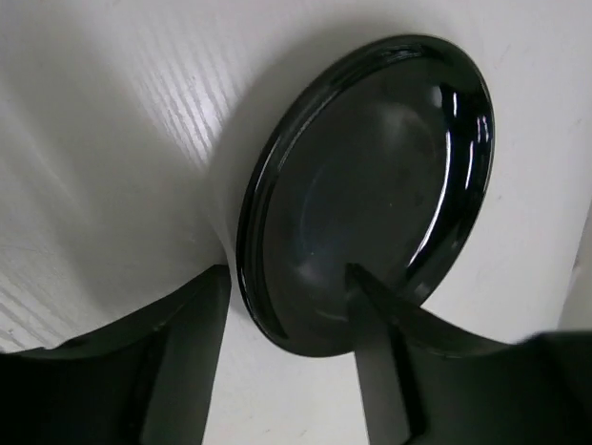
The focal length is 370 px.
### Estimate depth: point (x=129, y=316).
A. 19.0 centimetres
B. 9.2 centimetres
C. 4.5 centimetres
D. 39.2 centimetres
B

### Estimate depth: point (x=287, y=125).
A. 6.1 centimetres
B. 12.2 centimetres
B

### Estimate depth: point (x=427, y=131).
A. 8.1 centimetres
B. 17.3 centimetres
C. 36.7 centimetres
B

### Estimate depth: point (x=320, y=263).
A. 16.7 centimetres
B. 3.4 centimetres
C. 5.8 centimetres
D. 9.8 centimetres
A

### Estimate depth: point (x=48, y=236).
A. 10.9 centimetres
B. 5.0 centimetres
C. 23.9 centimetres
A

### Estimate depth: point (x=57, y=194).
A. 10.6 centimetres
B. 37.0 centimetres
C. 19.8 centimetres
A

